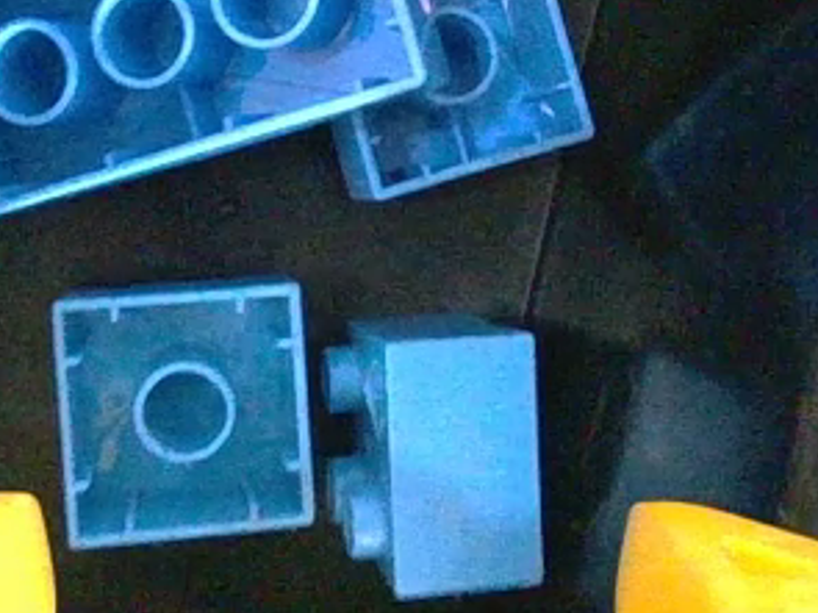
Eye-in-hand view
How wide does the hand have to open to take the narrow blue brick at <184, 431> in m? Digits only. 0.031
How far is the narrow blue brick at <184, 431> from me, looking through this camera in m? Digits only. 0.141
